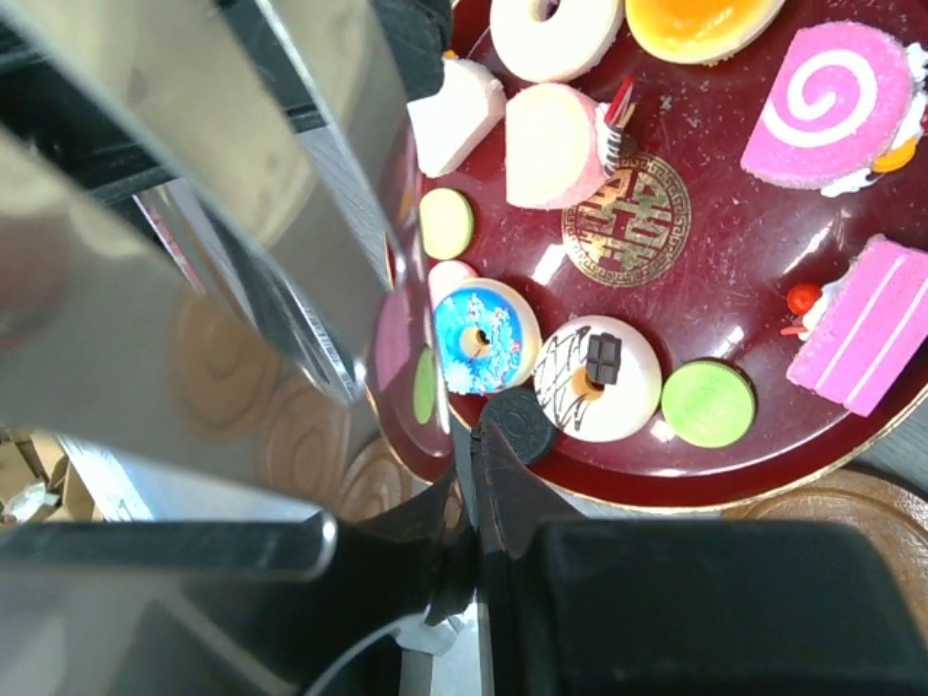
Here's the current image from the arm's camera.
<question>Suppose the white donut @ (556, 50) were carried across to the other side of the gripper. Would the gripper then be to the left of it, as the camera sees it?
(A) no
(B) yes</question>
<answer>(A) no</answer>
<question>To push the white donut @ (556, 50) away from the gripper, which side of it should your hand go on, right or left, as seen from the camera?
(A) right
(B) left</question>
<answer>(B) left</answer>
